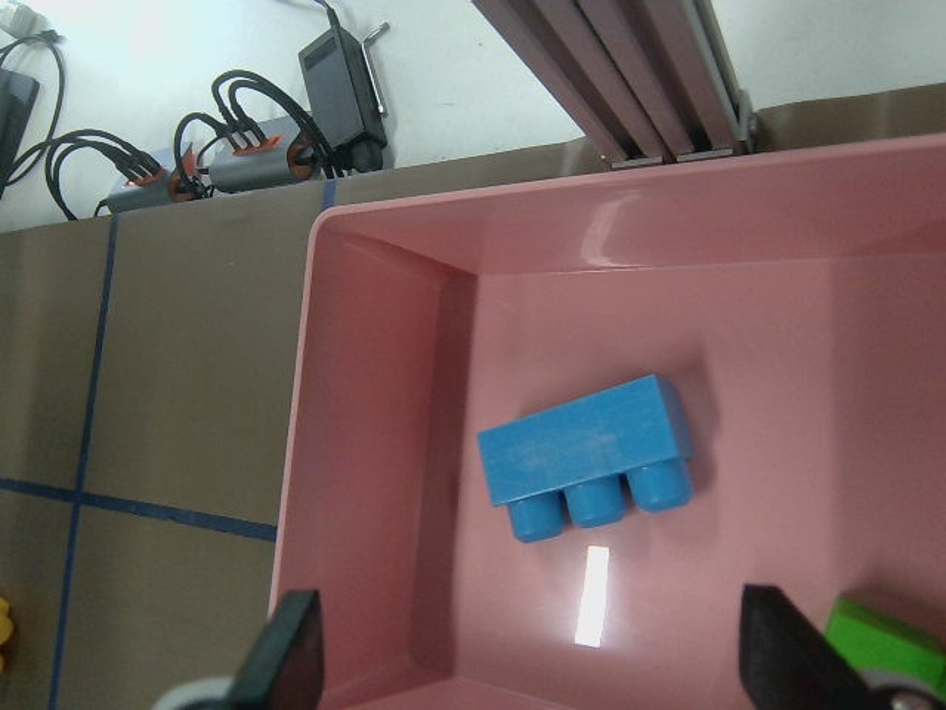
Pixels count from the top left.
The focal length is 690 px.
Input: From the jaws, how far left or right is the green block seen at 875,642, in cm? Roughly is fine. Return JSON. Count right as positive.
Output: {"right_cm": 14}
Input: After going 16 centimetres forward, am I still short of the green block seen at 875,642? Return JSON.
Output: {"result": false}
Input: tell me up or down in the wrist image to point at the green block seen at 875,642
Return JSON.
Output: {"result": "down"}
